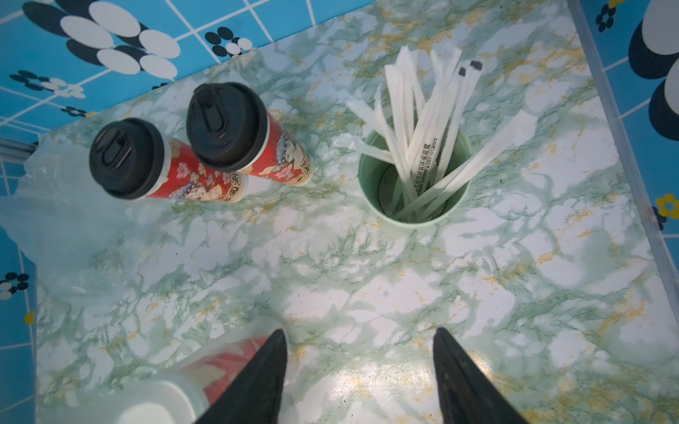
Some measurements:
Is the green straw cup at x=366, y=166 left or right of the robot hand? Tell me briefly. Measured against the claw, the green straw cup at x=366, y=166 lies right.
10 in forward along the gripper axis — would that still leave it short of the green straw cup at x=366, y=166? No.
